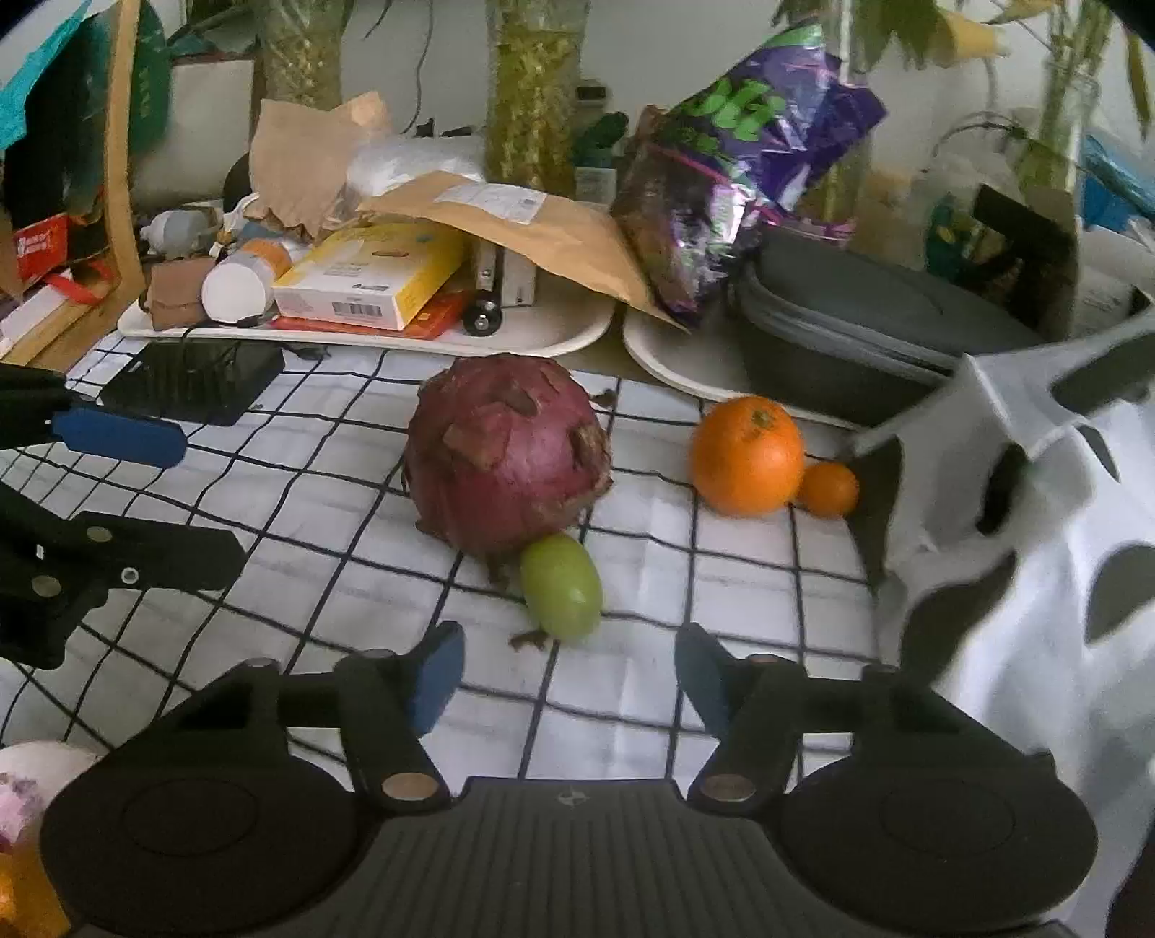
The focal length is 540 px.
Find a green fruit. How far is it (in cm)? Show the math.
Position in the image: (559, 574)
Edge pixels: (547, 537), (577, 639)
Size in pixels = √((577 - 547)² + (639 - 537)²) = 106 px
Physical size ≈ 3.7 cm
Depth = focal length · physical size / size in pixels = 540 · 3.7 / 106 = 18.8 cm
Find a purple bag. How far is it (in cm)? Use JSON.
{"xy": [728, 164], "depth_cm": 25.8}
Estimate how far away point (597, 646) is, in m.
0.190
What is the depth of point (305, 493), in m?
0.233
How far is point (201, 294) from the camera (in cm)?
30.8
